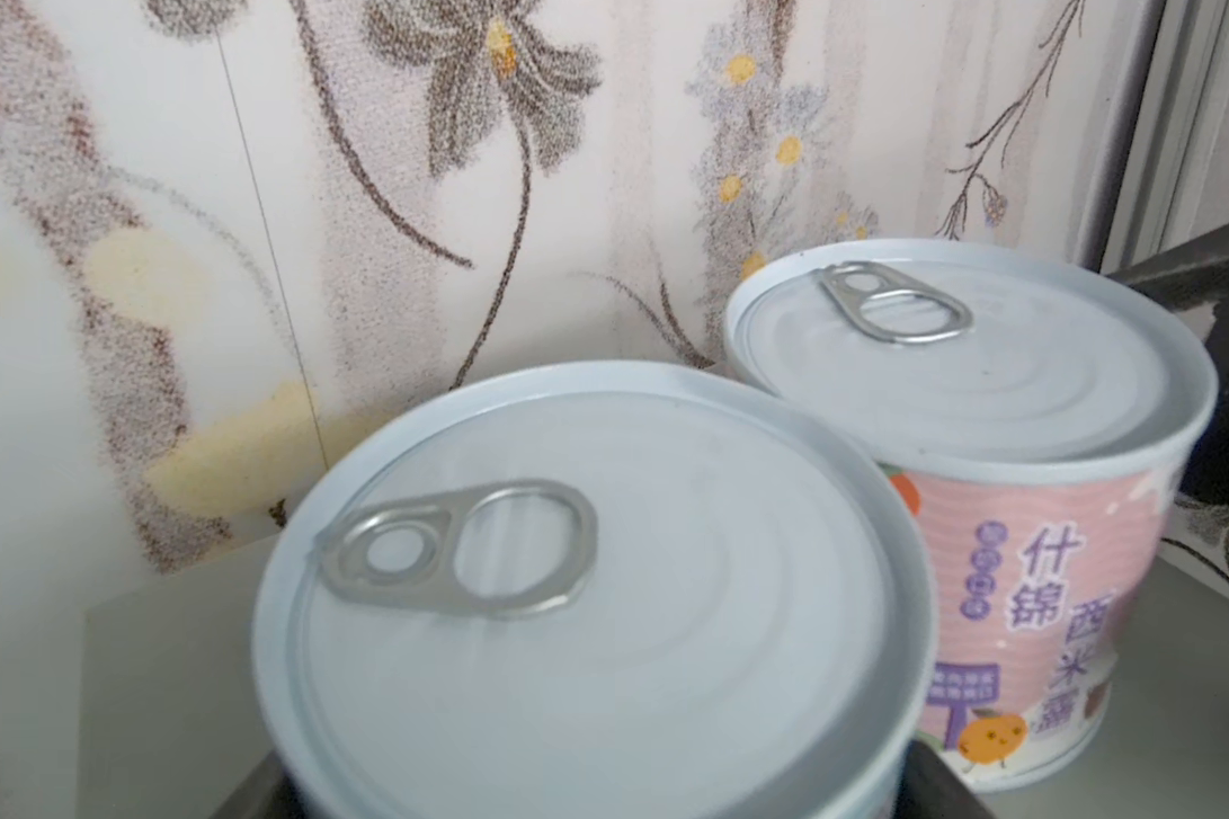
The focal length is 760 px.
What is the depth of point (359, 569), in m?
0.087
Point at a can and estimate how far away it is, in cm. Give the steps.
Position in the image: (590, 646)
Endpoints: (257, 690), (925, 690)
Size in the image = 925 - 257 = 668 px
Real size ≈ 6.4 cm
Distance from the camera = focal length · real size / size in the image = 760 · 6.4 / 668 = 7.3 cm
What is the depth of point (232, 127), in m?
0.244
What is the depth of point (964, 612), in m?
0.108
